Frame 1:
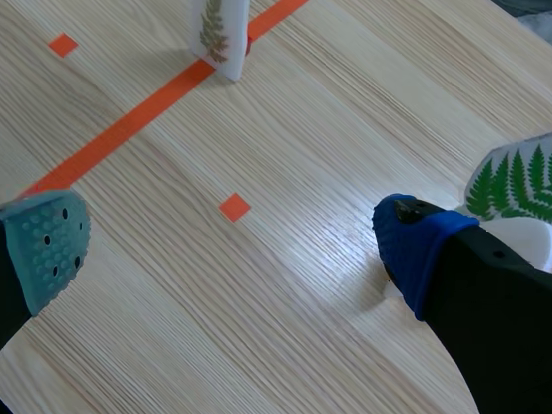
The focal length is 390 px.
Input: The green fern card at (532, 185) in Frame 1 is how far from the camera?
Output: around 280mm
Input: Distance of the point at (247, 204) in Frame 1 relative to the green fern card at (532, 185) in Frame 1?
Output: around 213mm
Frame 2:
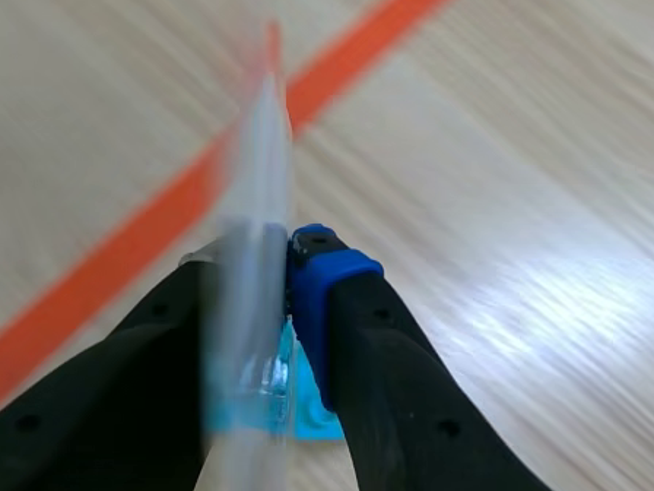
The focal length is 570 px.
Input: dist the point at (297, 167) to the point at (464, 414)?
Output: around 171mm
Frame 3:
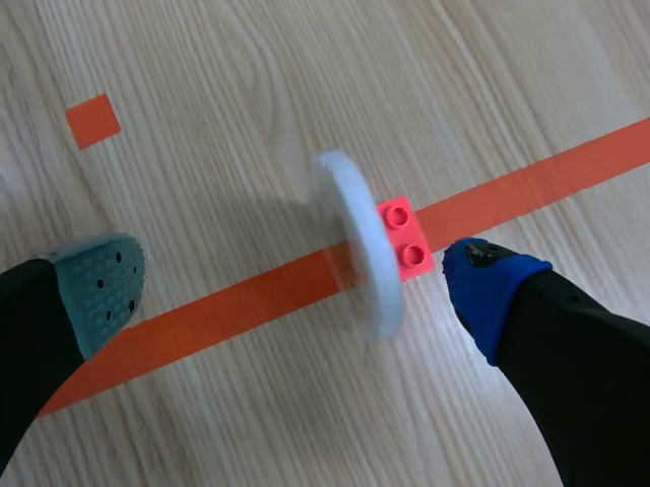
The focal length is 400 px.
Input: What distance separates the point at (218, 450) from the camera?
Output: around 159mm
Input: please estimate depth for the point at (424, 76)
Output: around 189mm
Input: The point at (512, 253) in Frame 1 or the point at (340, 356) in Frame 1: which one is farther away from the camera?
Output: the point at (340, 356) in Frame 1
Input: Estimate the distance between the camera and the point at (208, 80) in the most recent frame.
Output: around 184mm
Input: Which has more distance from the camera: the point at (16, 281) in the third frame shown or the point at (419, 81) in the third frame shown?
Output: the point at (419, 81) in the third frame shown
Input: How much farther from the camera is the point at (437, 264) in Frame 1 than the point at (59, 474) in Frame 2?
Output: 30mm
